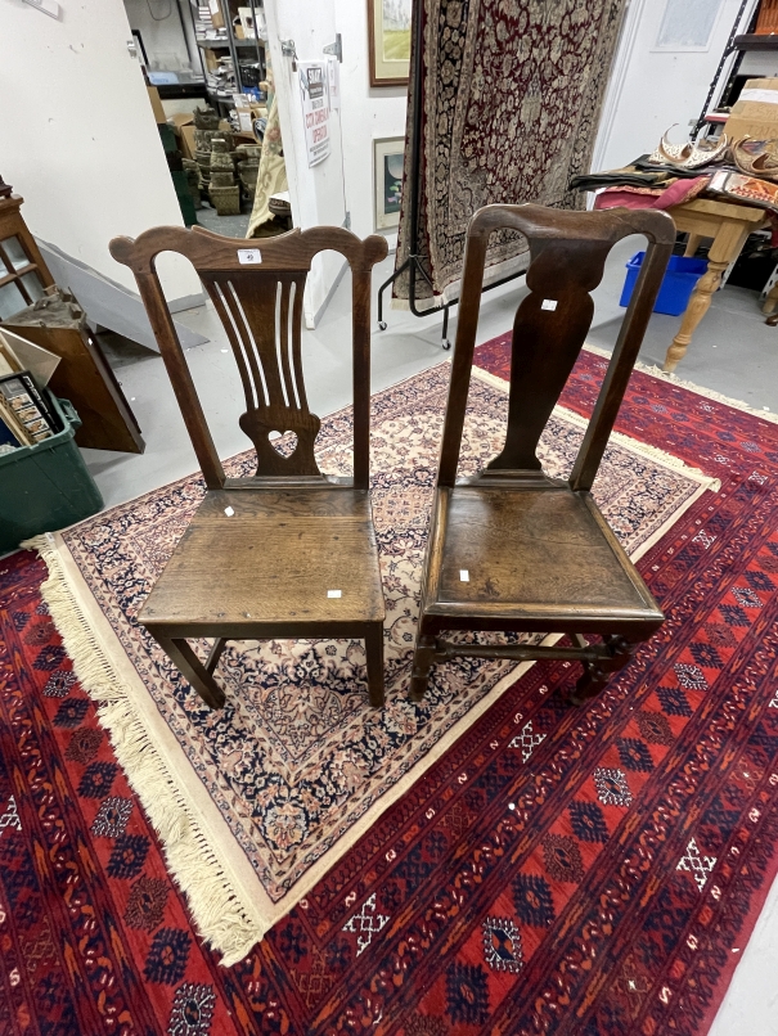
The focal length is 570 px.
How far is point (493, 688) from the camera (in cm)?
130.9
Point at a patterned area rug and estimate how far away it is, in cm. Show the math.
Location: (309, 693)
Opposite edges: (154, 821), (571, 415)
Apparent size = sqrt((571 - 154)^2 + (821 - 415)^2) = 582 px
Physical size: about 129.1 cm
Depth = focal length * physical size / apparent size = 570 * 129.1 / 582 = 126.4 cm
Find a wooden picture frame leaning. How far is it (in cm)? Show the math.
Location: (387, 180)
Opposite edges: (386, 229), (389, 136)
Apparent size = sqrt((389 - 386)^2 + (229 - 136)^2) = 93 px
Physical size: about 52.4 cm
Depth = focal length * physical size / apparent size = 570 * 52.4 / 93 = 321.2 cm
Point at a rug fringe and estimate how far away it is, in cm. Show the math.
Location: (149, 774)
Opposite edges: (34, 539), (238, 959)
Apparent size = sqrt((238 - 34)^2 + (959 - 539)^2) = 467 px
Physical size: about 93.2 cm
Depth = focal length * physical size / apparent size = 570 * 93.2 / 467 = 113.8 cm
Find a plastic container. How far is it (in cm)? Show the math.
Location: (670, 283)
Opposite edges: (624, 287), (706, 270)
Apparent size = sqrt((706 - 624)^2 + (287 - 270)^2) = 84 px
Physical size: about 38.2 cm
Depth = focal length * physical size / apparent size = 570 * 38.2 / 84 = 259.2 cm
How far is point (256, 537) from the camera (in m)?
1.14
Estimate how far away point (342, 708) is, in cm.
127.0
